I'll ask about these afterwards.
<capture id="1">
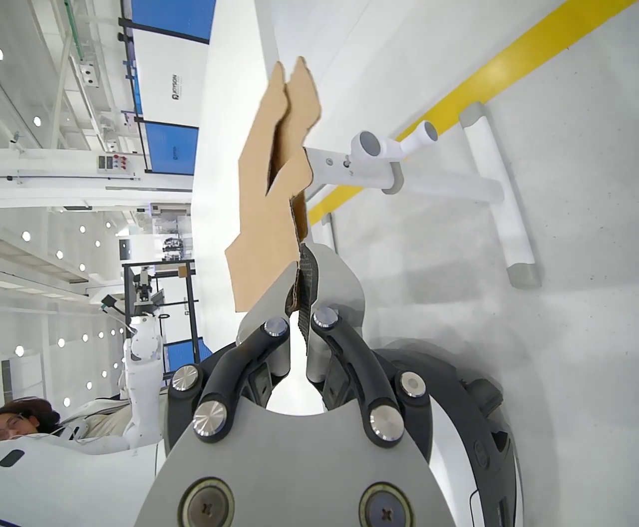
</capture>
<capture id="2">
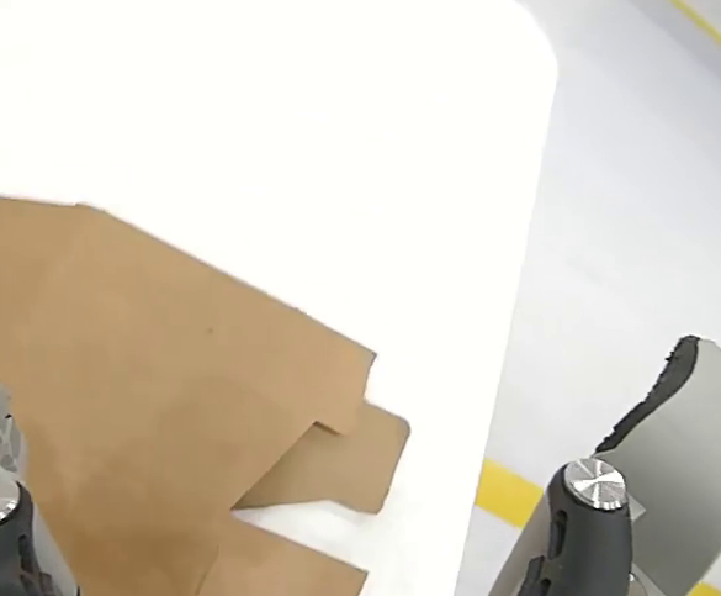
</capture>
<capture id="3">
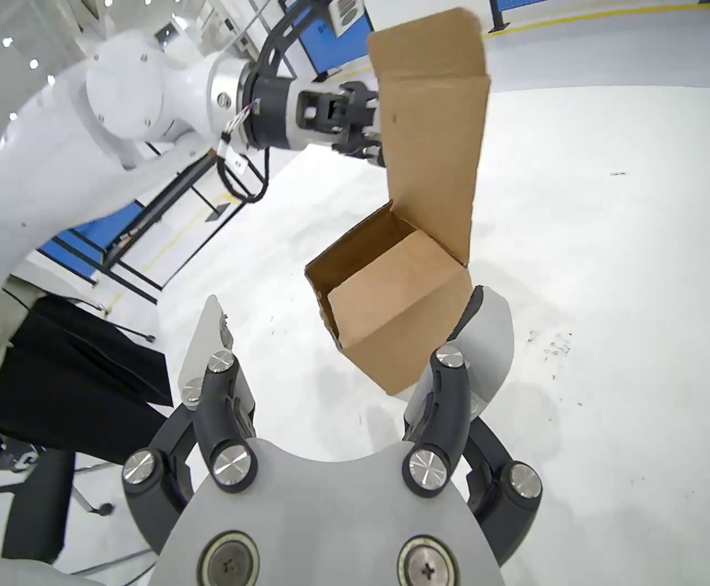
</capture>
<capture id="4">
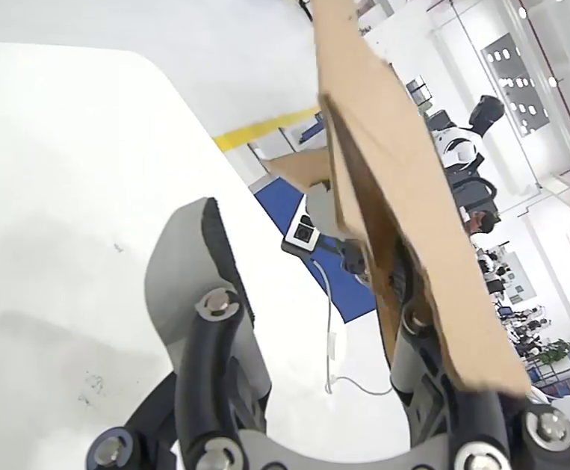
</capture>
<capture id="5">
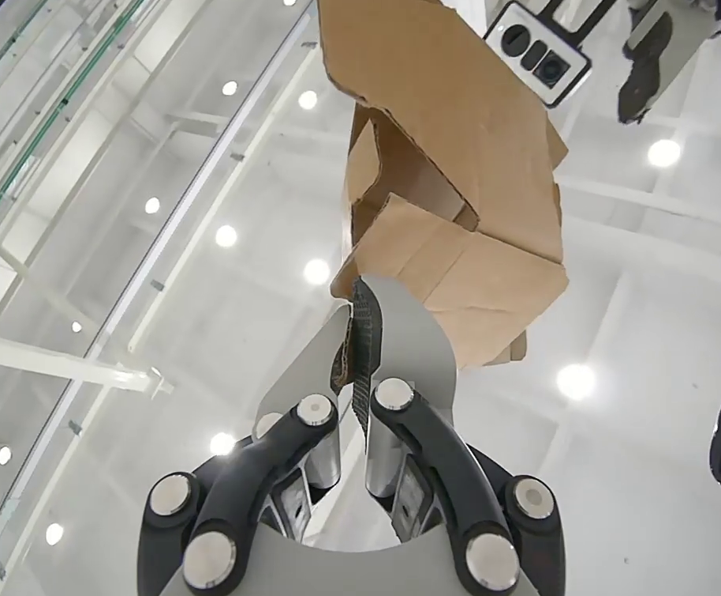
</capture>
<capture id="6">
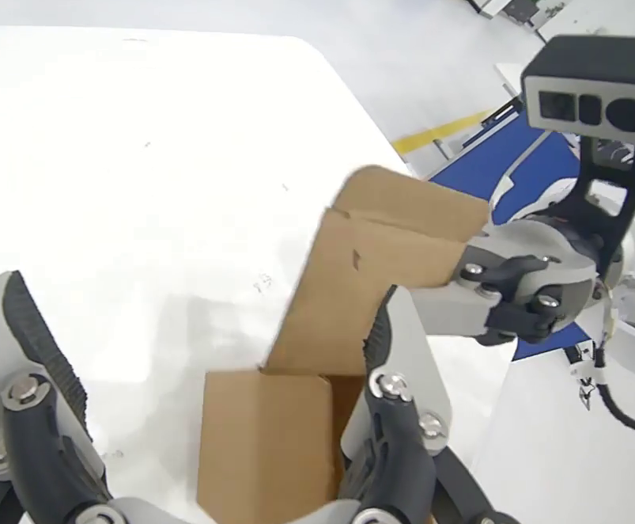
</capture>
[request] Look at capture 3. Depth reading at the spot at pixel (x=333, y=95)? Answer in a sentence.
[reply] The spot at pixel (x=333, y=95) appears at a camera distance of 0.192 m.
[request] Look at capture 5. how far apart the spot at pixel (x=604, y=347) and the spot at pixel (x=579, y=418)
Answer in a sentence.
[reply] The distance from the spot at pixel (x=604, y=347) to the spot at pixel (x=579, y=418) is 0.695 m.
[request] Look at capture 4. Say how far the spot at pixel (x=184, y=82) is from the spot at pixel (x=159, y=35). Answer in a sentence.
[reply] The straight-line distance between the spot at pixel (x=184, y=82) and the spot at pixel (x=159, y=35) is 0.316 m.
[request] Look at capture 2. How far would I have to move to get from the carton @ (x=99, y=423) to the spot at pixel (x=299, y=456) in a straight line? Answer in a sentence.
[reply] The distance of the carton @ (x=99, y=423) from the spot at pixel (x=299, y=456) is about 0.070 m.
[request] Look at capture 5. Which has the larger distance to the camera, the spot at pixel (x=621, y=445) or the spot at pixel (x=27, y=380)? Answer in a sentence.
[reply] Given the spot at pixel (x=621, y=445) and the spot at pixel (x=27, y=380), the farther one from the lens is the spot at pixel (x=27, y=380).
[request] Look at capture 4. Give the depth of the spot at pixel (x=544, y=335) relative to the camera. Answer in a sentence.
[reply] The spot at pixel (x=544, y=335) has a depth from the camera of 7.472 m.
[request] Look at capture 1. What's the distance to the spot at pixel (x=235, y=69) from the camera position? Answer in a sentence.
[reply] Seen from the camera, the spot at pixel (x=235, y=69) lies at a depth of 0.265 m.
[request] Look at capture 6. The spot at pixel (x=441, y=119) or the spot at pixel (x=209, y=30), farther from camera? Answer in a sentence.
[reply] Measured from the camera, the farther of the spot at pixel (x=441, y=119) and the spot at pixel (x=209, y=30) is the spot at pixel (x=441, y=119).
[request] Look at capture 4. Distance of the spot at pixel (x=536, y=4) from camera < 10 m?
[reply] yes
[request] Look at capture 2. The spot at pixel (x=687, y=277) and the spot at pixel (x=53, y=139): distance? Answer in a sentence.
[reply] The actual distance between the spot at pixel (x=687, y=277) and the spot at pixel (x=53, y=139) is close to 1.824 m.
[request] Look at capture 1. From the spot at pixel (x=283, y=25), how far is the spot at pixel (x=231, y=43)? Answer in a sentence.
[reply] The real-world distance between the spot at pixel (x=283, y=25) and the spot at pixel (x=231, y=43) is approximately 1.938 m.
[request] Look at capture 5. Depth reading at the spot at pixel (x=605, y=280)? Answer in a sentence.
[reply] The estimated depth of the spot at pixel (x=605, y=280) from the camera is 3.501 m.
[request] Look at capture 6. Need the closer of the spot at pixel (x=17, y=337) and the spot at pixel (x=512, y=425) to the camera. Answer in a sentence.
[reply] Comparing the spot at pixel (x=17, y=337) with the spot at pixel (x=512, y=425), the nearer to the camera is the spot at pixel (x=17, y=337).
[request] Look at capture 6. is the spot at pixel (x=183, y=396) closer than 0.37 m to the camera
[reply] yes
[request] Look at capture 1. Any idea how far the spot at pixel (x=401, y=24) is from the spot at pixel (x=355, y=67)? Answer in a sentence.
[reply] In the real scene, the spot at pixel (x=401, y=24) and the spot at pixel (x=355, y=67) are separated by 0.279 m, point to point.
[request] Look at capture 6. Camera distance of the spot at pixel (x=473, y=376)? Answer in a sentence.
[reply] In camera coordinates, the spot at pixel (x=473, y=376) has a depth of 0.503 m.
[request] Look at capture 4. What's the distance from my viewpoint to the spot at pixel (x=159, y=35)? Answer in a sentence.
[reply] The spot at pixel (x=159, y=35) appears at a camera distance of 2.143 m.
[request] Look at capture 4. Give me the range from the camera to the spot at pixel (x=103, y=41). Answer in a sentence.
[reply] Judging by eye, the spot at pixel (x=103, y=41) is 1.706 m from the camera.
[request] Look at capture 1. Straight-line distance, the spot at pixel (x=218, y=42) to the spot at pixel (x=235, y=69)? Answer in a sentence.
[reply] The spot at pixel (x=218, y=42) and the spot at pixel (x=235, y=69) are 0.144 m apart.
